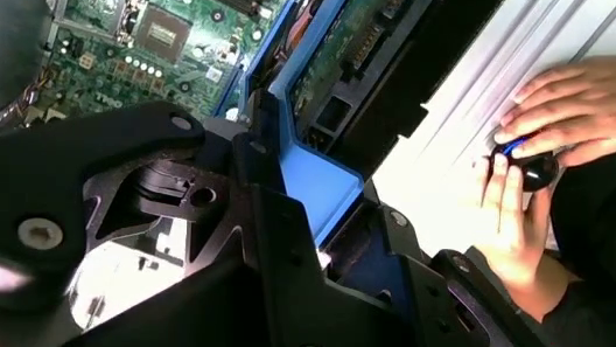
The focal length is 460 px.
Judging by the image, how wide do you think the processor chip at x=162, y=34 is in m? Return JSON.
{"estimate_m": 0.042}
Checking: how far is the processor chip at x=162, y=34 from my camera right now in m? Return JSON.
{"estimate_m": 0.419}
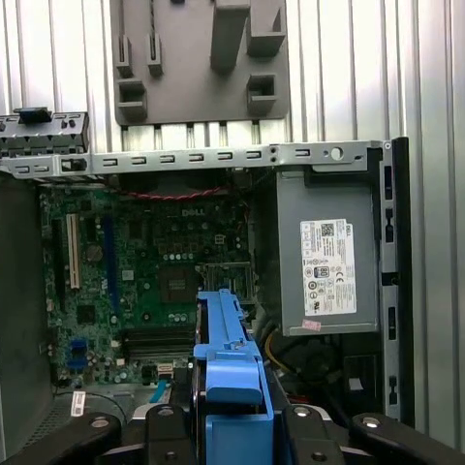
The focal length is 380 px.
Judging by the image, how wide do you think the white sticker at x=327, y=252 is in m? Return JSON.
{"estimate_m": 0.042}
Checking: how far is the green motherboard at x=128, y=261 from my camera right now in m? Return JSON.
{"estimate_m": 0.452}
